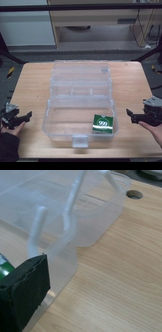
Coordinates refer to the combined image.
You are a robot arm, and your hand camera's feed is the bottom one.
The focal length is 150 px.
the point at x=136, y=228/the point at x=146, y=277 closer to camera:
The point at x=146, y=277
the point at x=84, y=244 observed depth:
0.272 metres
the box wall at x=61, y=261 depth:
0.250 metres
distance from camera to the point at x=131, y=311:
0.210 metres
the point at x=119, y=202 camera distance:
0.315 metres
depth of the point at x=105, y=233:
0.318 metres
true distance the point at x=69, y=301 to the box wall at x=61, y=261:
0.065 metres
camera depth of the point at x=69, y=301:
0.229 metres
